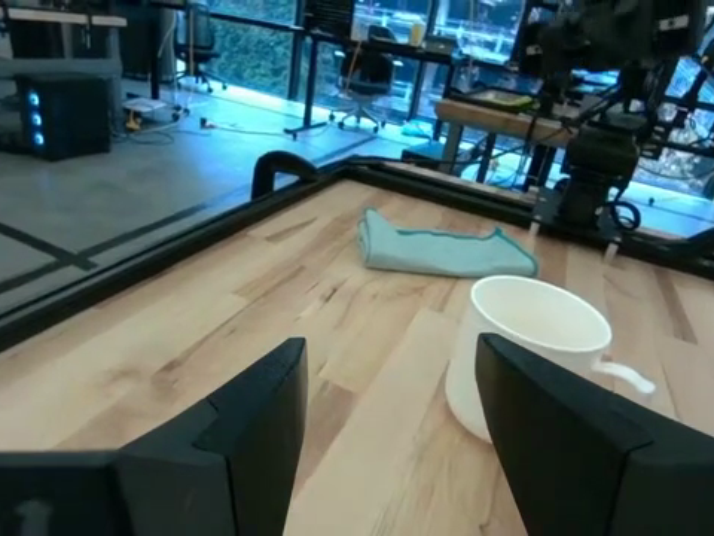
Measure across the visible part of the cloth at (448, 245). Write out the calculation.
Actual size ≈ 21.3 cm
Opposite edges: (359, 237), (532, 254)
Size in pixels = √((532 − 359)² + (254 − 237)²) = 174 px
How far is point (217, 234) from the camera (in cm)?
52.6
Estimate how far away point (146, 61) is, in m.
3.884
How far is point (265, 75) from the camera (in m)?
4.729
